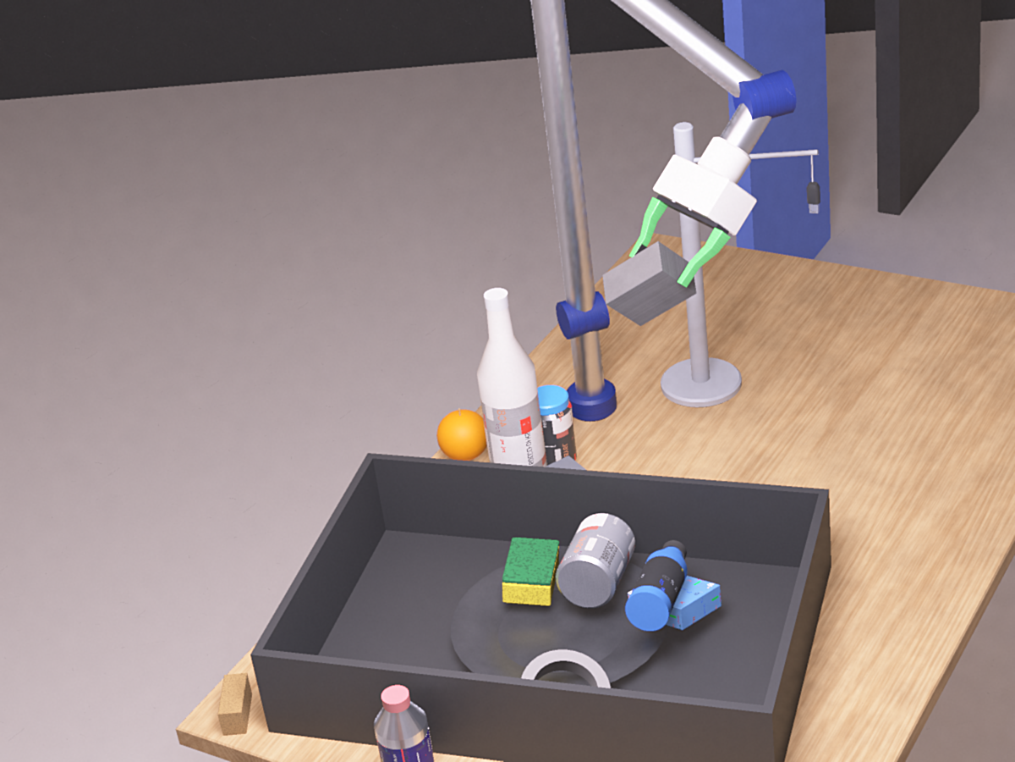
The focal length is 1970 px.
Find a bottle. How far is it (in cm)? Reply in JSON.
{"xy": [402, 729], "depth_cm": 214.2}
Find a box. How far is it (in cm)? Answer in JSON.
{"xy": [235, 704], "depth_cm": 230.6}
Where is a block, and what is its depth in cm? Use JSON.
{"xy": [647, 284], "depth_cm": 234.3}
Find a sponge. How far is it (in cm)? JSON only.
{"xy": [530, 571], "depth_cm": 241.2}
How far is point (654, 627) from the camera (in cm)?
226.8
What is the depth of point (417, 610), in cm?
246.5
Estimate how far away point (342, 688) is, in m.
2.235
